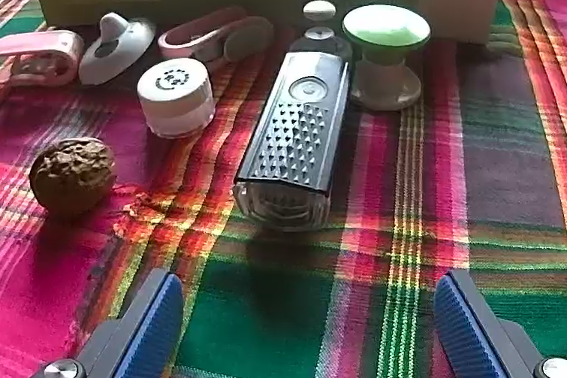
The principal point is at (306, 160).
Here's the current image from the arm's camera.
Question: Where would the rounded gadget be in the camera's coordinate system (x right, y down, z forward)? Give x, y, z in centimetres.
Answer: (-8.0, -5.3, 18.2)

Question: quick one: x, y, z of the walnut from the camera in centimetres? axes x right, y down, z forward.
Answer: (-7.0, 0.5, 12.9)

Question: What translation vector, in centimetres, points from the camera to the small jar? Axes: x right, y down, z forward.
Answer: (-4.5, -2.2, 15.5)

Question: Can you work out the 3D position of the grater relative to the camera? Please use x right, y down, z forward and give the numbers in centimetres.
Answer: (-0.3, -0.7, 13.5)

